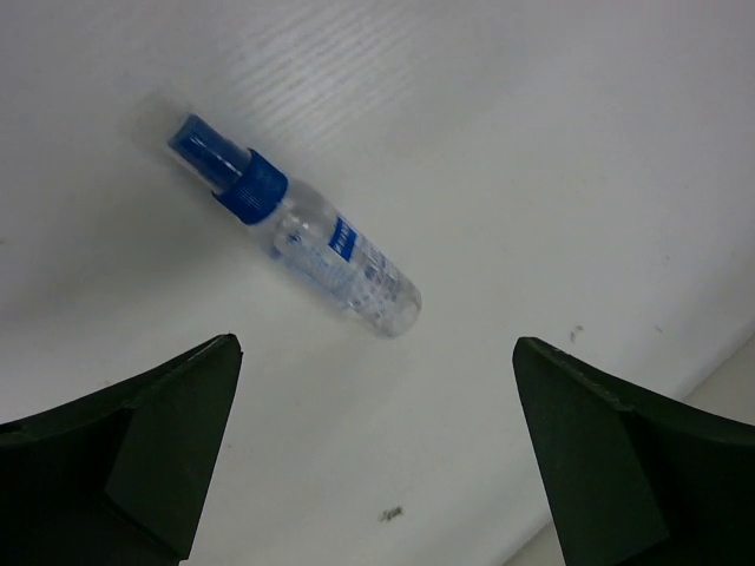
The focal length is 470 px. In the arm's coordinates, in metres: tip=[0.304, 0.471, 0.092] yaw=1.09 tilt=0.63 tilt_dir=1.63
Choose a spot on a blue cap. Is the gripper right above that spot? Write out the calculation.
Blue cap: at (253, 188)
Where the gripper would land: (309, 280)
Gap right in the picture ≈ -0.015 m
Gap up in the picture ≈ 0.040 m
Picture right, in the arm's axes = (cos(yaw), sin(yaw)) = (cos(1.09), sin(1.09)) = (0.462, 0.887)
Picture up, in the arm's axes = (-sin(yaw), cos(yaw)) = (-0.887, 0.462)
Move = gap right × picture right + gap up × picture up = -0.015 × (0.462, 0.887) + 0.040 × (-0.887, 0.462) = (-0.042, 0.005) m
Target = tip + move = (0.304, 0.471) + (-0.042, 0.005) = (0.262, 0.476) m
Distance to move = √((-0.042)² + 0.005²) = 0.042 m
Lined up (within 0.02 m)? 0.042 ≥ 0.02, so no
